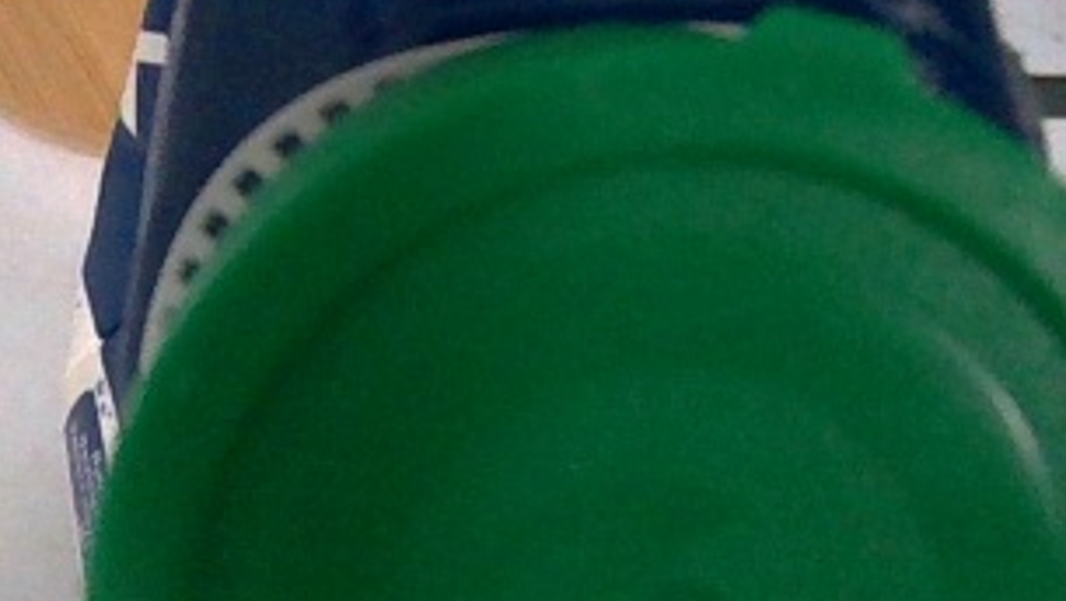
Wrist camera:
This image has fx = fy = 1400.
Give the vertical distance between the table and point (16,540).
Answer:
0 centimeters.
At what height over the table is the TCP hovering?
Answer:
13 centimeters.
